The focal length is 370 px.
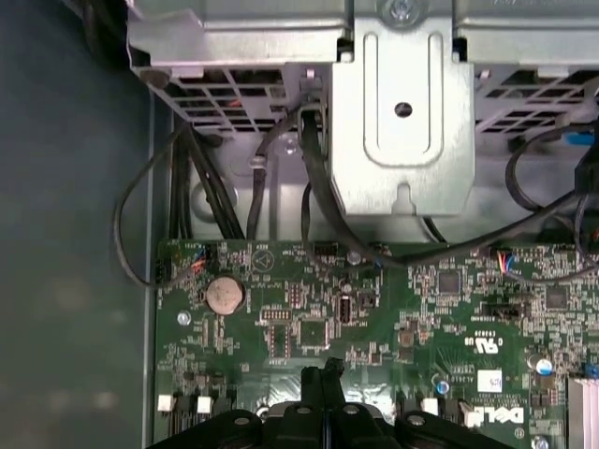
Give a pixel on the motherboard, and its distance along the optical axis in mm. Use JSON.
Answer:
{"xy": [374, 310], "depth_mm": 206}

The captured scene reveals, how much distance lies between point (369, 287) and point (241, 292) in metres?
0.07

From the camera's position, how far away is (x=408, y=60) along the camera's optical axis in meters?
0.13

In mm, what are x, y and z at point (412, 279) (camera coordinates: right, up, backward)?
(63, -28, -206)

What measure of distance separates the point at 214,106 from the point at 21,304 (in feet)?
0.37

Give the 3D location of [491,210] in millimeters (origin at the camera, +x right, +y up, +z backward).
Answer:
(115, 11, -219)

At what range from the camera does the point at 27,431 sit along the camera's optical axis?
0.12 meters

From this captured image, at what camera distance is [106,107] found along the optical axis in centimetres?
16.4

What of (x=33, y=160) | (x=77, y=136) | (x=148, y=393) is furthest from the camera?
(x=148, y=393)

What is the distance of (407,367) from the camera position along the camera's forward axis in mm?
204

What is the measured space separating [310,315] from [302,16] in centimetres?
14.6

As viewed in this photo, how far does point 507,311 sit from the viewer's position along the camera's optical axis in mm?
200

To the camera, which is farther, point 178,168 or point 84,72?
point 178,168

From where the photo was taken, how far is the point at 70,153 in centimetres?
14.1

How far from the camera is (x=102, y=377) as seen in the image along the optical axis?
162 mm

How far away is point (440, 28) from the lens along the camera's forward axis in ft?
0.42

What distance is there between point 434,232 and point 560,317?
82mm

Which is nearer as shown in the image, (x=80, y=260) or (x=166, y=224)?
(x=80, y=260)
